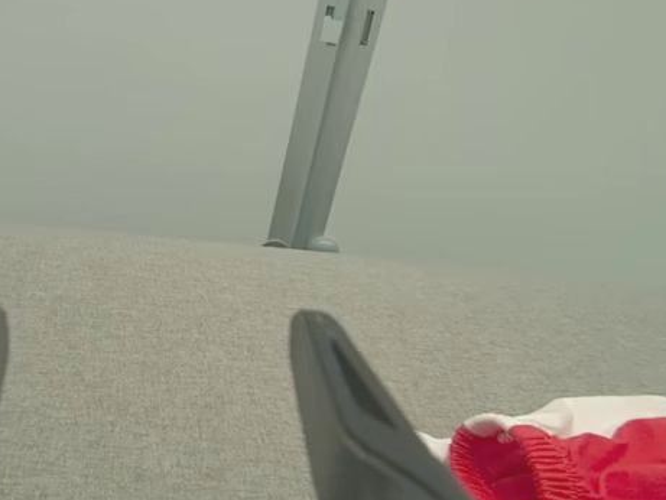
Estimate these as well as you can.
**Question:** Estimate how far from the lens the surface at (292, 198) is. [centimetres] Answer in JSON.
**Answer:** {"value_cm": 84.7}

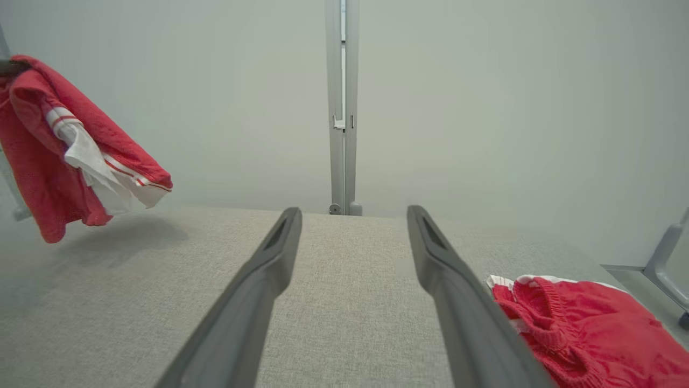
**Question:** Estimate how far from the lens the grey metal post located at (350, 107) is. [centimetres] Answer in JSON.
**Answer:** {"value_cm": 71.6}

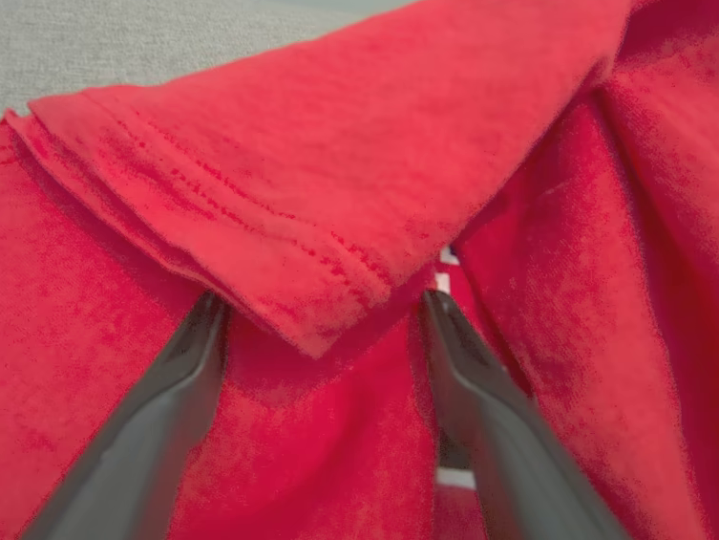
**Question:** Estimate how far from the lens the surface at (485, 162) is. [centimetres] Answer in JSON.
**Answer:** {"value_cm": 8.7}

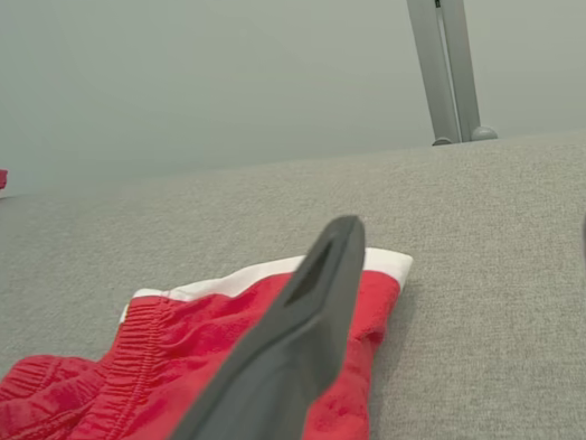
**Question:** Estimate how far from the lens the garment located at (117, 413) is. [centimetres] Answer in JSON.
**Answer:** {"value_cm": 27.1}

